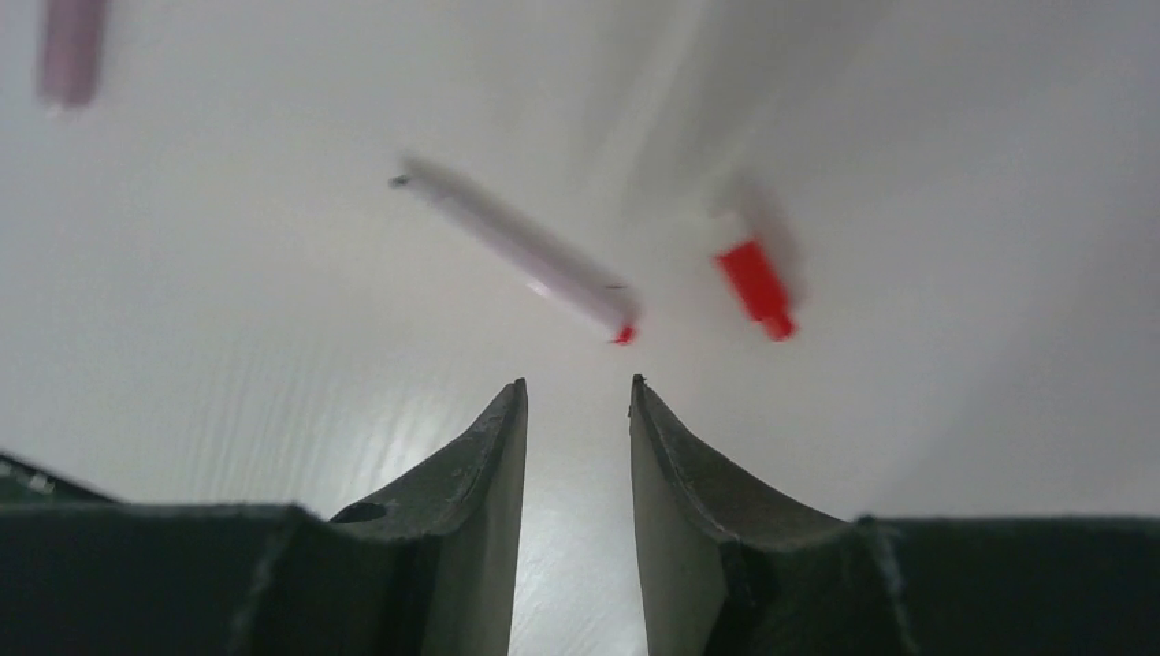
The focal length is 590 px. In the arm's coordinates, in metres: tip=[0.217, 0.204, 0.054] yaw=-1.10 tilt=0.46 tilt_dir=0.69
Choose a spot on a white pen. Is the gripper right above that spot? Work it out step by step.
White pen: pixel (569, 279)
Where the gripper would land: (594, 321)
Error right in the image ~ -0.008 m
Error up in the image ~ 0.013 m
Image right, in the arm's axes = (cos(yaw), sin(yaw)) = (cos(-1.10), sin(-1.10)) = (0.454, -0.891)
Image up, in the arm's axes = (-sin(yaw), cos(yaw)) = (0.891, 0.454)
Move = error right * image right + error up * image up = -0.008 * (0.454, -0.891) + 0.013 * (0.891, 0.454) = (0.008, 0.013) m
New position = tip + move = (0.217, 0.204) + (0.008, 0.013) = (0.225, 0.217) m
Distance to move = sqrt(0.008**2 + 0.013**2) = 0.015 m
Lined up (within 0.02 m)? 0.015 < 0.02, so yes
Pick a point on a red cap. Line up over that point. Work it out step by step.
Red cap: pixel (747, 267)
Where the gripper would land: (594, 321)
Error right in the image ~ 0.044 m
Error up in the image ~ 0.022 m
Image right, in the arm's axes = (cos(yaw), sin(yaw)) = (cos(-1.10), sin(-1.10)) = (0.454, -0.891)
Image up, in the arm's axes = (-sin(yaw), cos(yaw)) = (0.891, 0.454)
Move = error right * image right + error up * image up = 0.044 * (0.454, -0.891) + 0.022 * (0.891, 0.454) = (0.040, -0.029) m
New position = tip + move = (0.217, 0.204) + (0.040, -0.029) = (0.257, 0.175) m
Distance to move = sqrt(0.040**2 + (-0.029)**2) = 0.049 m
Already lined up (within 0.02 m)? 0.049 >= 0.02, so no
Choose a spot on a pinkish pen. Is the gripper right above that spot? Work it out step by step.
Pinkish pen: pixel (74, 26)
Where the gripper would land: (594, 321)
Error right in the image ~ -0.151 m
Error up in the image ~ 0.086 m
Image right, in the arm's axes = (cos(yaw), sin(yaw)) = (cos(-1.10), sin(-1.10)) = (0.454, -0.891)
Image up, in the arm's axes = (-sin(yaw), cos(yaw)) = (0.891, 0.454)
Move = error right * image right + error up * image up = -0.151 * (0.454, -0.891) + 0.086 * (0.891, 0.454) = (0.008, 0.174) m
New position = tip + move = (0.217, 0.204) + (0.008, 0.174) = (0.225, 0.378) m
Distance to move = sqrt(0.008**2 + 0.174**2) = 0.174 m
Lined up (within 0.02 m)? 0.174 >= 0.02, so no
